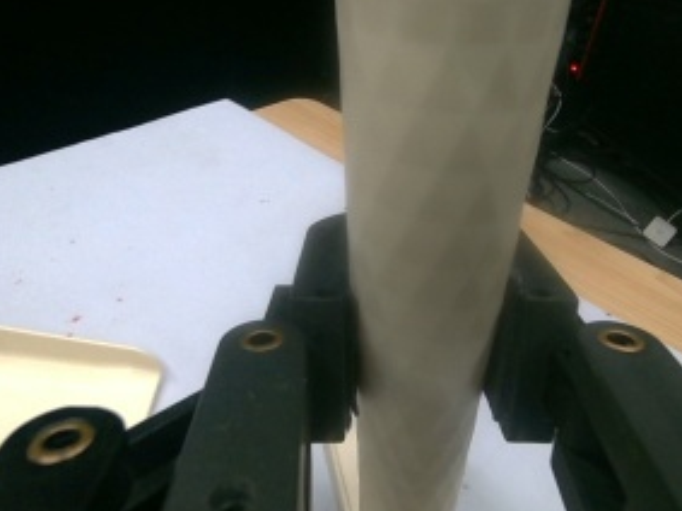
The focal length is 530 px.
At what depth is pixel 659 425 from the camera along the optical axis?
54 millimetres

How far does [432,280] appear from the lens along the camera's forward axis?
0.227 feet

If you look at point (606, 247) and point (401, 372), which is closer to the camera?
point (401, 372)

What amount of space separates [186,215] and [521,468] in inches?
10.35

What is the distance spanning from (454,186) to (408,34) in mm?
18

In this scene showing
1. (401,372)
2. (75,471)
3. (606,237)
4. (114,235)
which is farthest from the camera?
(606,237)

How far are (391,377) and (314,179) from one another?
34.2cm

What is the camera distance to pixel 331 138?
49.9 centimetres

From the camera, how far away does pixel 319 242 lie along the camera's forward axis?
3.75 inches

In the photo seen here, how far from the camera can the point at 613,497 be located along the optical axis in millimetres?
64

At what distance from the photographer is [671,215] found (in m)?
1.484

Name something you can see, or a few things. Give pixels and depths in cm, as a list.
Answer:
- brush handle (444,196): 6.2 cm

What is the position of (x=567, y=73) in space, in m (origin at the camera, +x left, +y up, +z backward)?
(-0.750, 0.602, -1.677)

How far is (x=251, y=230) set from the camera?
35.9 cm

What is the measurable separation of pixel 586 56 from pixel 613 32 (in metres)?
0.108

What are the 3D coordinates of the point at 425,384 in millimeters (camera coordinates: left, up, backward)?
(-13, -20, -81)

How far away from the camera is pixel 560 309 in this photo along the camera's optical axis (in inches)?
2.95
